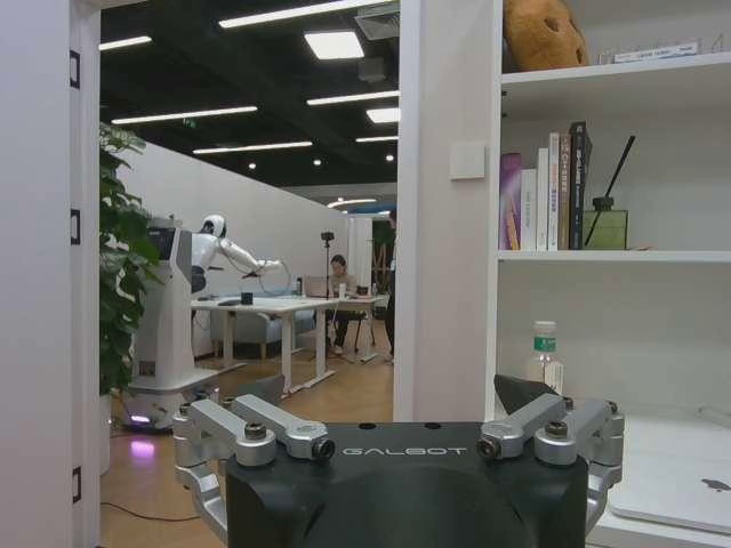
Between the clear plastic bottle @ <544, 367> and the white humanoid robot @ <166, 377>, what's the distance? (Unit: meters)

Straight line: 2.419 m.

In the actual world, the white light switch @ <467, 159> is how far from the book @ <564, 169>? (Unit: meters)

Just about 0.285 m.

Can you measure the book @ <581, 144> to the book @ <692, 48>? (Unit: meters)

approx 0.265 m

